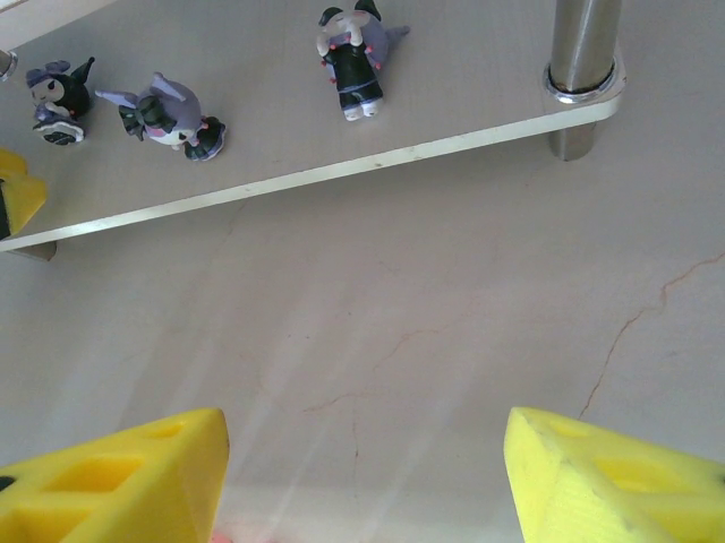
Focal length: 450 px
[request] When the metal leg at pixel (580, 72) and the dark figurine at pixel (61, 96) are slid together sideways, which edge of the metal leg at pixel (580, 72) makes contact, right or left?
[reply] Left
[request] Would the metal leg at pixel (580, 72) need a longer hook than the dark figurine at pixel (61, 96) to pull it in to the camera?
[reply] No
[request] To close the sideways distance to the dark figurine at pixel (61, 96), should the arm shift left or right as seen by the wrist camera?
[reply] Left
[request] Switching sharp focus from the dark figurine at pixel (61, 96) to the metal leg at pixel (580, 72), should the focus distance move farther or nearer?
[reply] Nearer
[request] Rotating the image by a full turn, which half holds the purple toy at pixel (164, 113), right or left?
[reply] Left
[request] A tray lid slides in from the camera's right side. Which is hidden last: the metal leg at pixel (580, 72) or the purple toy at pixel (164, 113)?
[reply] The purple toy
